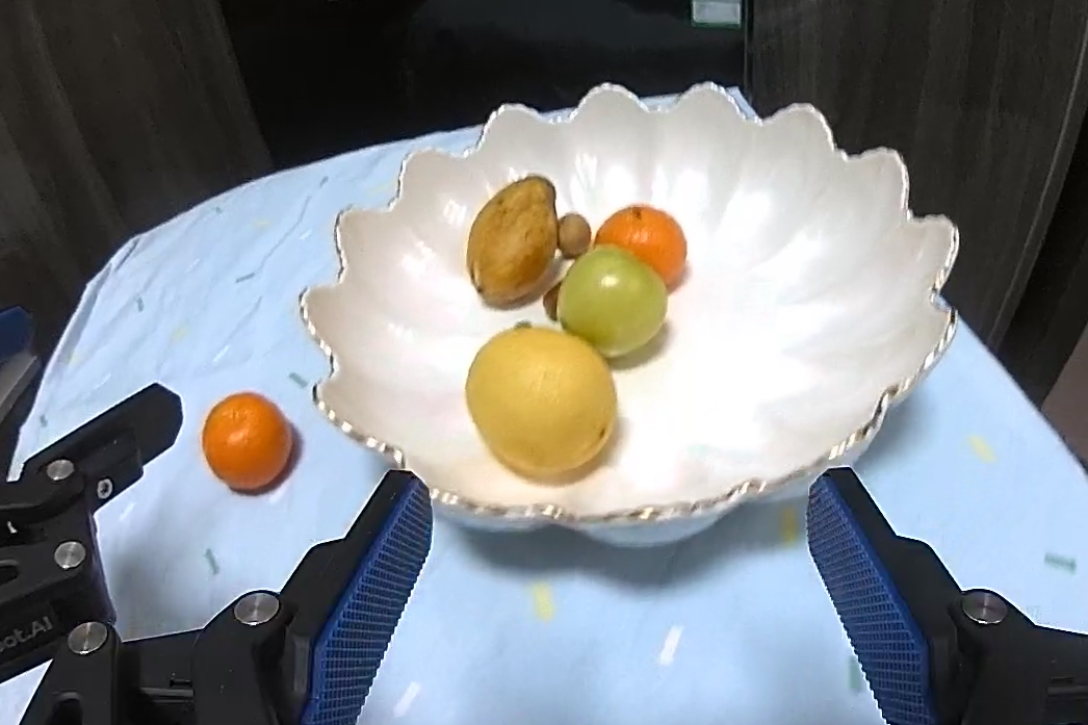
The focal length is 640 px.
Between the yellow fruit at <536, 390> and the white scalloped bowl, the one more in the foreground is the yellow fruit.
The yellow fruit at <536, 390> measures 54 millimetres across.
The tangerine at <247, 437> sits 246 millimetres from the camera.
